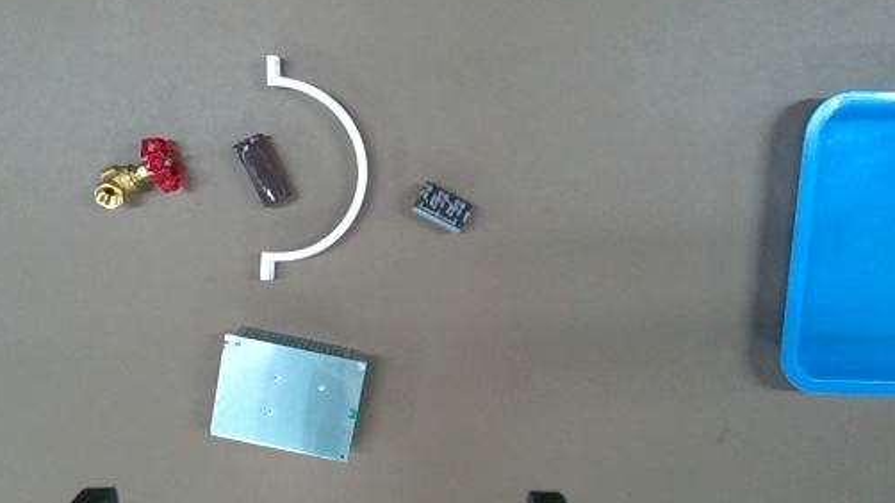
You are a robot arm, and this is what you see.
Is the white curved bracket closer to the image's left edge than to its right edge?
Yes
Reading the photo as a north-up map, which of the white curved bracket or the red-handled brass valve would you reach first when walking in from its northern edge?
The white curved bracket
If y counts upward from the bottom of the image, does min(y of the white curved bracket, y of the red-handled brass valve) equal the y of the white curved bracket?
No
